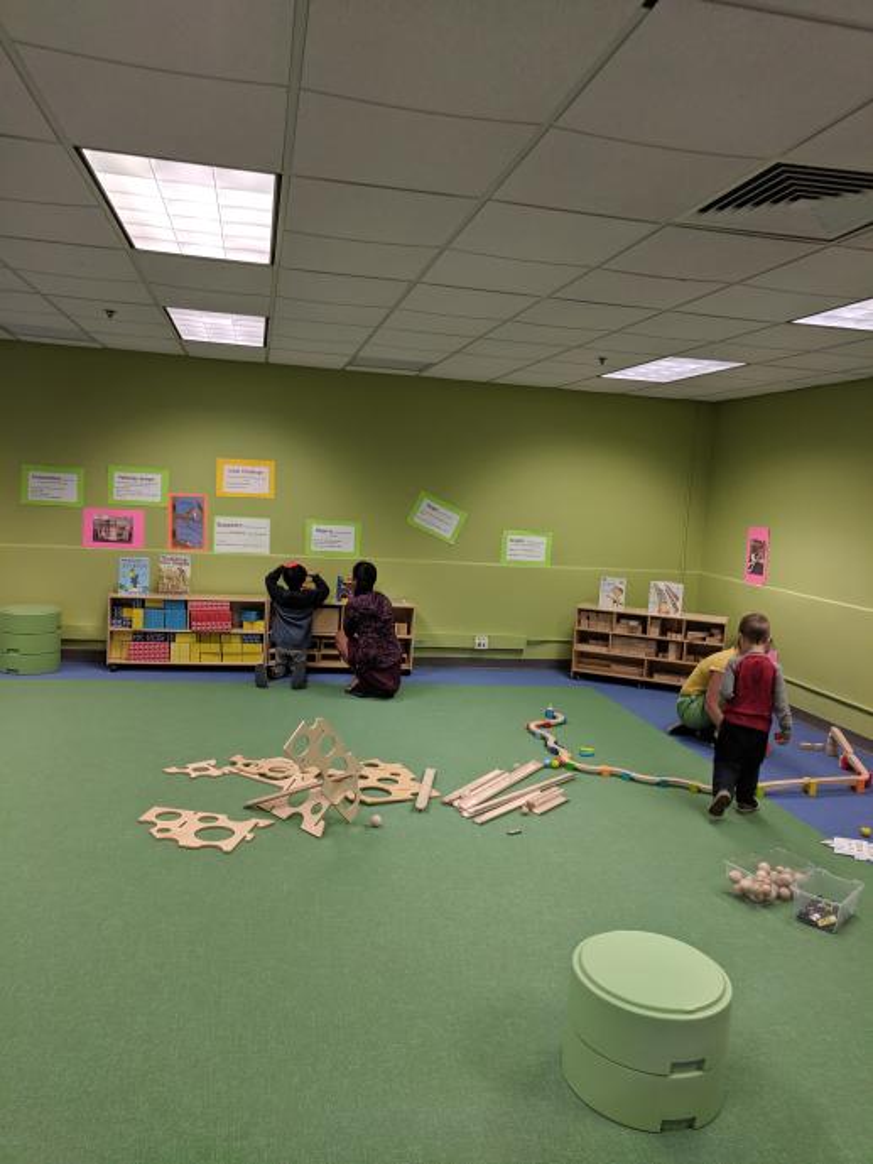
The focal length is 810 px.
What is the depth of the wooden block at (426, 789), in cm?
472.7
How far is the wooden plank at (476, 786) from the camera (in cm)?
486.7
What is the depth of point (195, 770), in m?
4.910
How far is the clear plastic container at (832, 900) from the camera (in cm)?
363.9
